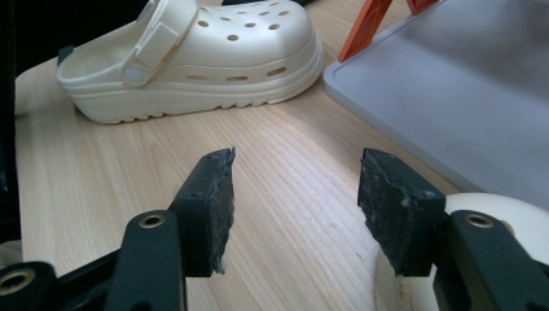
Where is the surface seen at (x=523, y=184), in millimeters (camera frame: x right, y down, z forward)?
(162, 19, 181)

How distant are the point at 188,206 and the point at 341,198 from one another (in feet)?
0.502

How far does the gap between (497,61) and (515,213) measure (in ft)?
0.624

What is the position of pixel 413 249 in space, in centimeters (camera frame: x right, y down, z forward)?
(3.7, 2.5, 7.5)

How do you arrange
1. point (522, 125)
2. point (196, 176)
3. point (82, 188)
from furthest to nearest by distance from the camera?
point (82, 188) > point (522, 125) > point (196, 176)

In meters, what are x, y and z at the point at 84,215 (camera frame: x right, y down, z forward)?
(-0.158, 0.051, 0.234)

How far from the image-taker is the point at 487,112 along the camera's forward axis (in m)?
0.218

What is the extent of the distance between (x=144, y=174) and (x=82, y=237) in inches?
2.64

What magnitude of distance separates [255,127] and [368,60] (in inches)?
5.08

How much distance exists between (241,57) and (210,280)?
0.175m

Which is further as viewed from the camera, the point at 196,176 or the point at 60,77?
the point at 60,77

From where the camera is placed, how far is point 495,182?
185 mm

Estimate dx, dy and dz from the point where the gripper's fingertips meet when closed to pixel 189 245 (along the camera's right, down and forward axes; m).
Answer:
(-0.031, 0.017, -0.039)

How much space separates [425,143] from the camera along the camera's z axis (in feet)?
0.695

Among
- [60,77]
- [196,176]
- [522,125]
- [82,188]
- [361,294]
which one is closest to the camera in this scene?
[196,176]

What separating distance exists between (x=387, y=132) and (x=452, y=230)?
0.175 metres

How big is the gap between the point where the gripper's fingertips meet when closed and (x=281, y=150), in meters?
0.127

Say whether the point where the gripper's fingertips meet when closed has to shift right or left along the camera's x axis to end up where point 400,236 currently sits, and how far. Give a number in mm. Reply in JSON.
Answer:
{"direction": "right", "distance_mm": 26}

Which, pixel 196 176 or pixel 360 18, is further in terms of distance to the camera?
pixel 360 18

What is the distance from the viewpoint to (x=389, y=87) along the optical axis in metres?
0.251

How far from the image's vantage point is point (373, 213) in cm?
9.2

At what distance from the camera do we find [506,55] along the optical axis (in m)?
0.251

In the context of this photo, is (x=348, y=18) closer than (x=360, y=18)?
No

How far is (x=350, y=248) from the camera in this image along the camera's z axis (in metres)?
0.185

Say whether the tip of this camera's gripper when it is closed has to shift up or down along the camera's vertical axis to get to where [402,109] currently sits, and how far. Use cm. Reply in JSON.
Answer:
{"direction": "up", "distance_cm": 4.5}

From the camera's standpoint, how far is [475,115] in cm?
21.8

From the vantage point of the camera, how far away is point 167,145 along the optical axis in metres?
0.264
